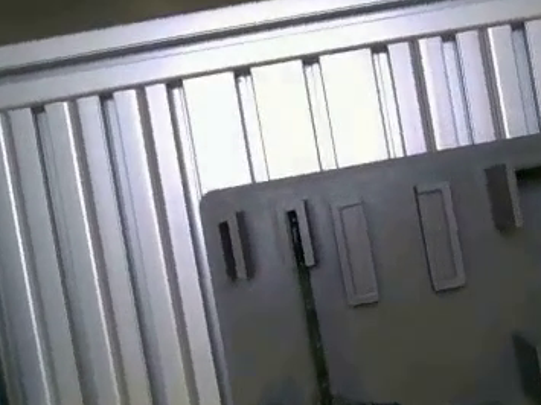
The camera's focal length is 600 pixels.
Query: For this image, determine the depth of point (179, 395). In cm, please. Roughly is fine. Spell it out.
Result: thirty-four centimetres
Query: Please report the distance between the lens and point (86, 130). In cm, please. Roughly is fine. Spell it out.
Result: thirty-six centimetres
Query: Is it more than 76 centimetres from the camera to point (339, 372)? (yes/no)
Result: no
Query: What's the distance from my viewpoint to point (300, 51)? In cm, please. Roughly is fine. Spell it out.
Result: thirty-five centimetres
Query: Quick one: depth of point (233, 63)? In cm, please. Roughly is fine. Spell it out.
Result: thirty-five centimetres
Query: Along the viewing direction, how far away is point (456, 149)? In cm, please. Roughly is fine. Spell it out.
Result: thirty-three centimetres
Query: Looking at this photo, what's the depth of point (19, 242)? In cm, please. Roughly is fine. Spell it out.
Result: thirty-six centimetres
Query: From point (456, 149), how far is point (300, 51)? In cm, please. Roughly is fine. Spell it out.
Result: ten centimetres
